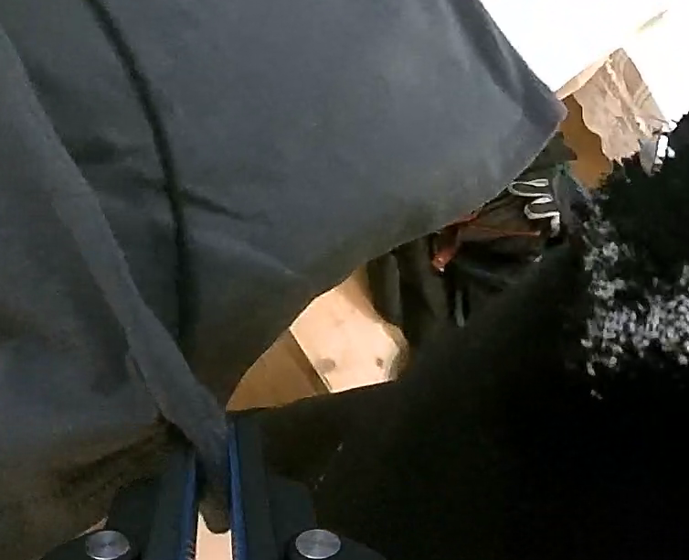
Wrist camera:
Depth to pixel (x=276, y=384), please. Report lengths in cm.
79.6 cm
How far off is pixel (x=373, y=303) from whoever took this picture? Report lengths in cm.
79.1 cm
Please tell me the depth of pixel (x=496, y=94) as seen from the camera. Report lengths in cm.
25.3 cm
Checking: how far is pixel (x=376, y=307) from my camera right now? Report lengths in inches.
31.2 in
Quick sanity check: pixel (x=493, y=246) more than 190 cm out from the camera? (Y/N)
N
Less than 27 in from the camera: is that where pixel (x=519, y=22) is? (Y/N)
Y
